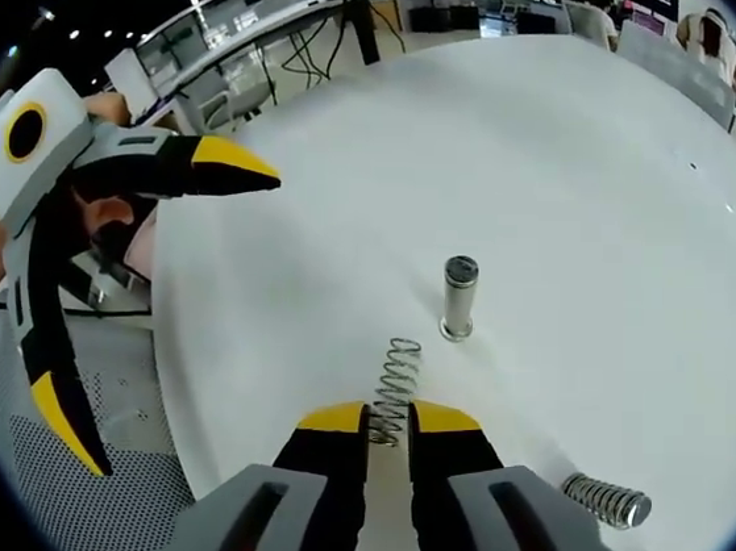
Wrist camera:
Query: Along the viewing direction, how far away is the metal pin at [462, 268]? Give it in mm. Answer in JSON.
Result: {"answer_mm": 88}
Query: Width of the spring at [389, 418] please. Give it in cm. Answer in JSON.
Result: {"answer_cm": 1.7}
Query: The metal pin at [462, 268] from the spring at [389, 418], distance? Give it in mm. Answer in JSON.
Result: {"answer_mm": 79}
